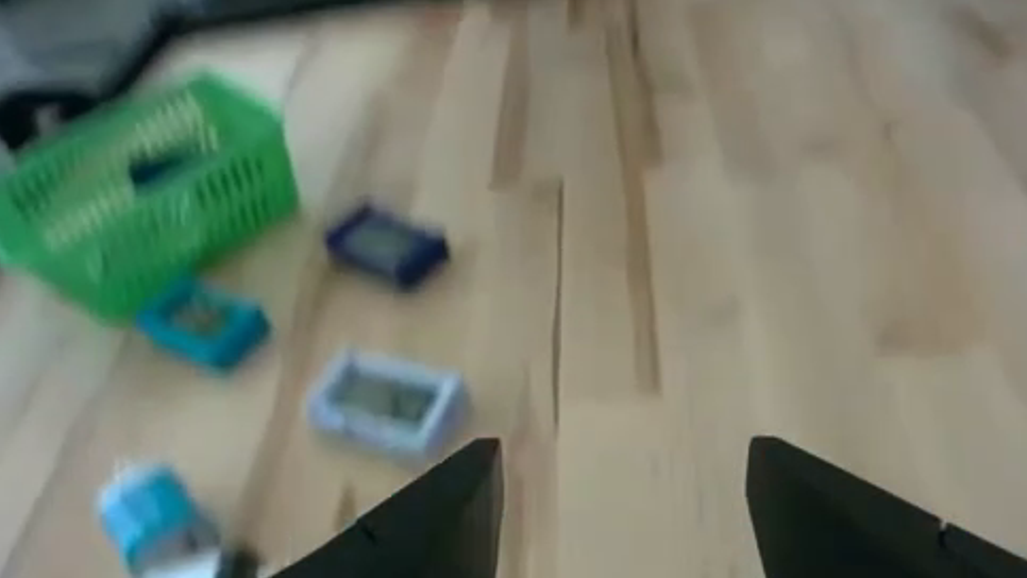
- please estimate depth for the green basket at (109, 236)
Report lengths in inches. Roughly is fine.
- 13 in
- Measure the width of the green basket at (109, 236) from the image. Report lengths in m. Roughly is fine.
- 0.15 m
